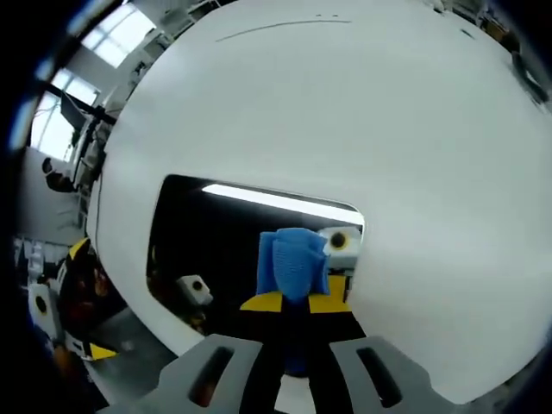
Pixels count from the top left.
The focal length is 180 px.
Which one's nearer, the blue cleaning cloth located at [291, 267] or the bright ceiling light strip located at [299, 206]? blue cleaning cloth
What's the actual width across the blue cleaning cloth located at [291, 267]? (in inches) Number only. 1.7
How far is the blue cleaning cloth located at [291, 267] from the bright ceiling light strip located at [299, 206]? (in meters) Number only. 0.052
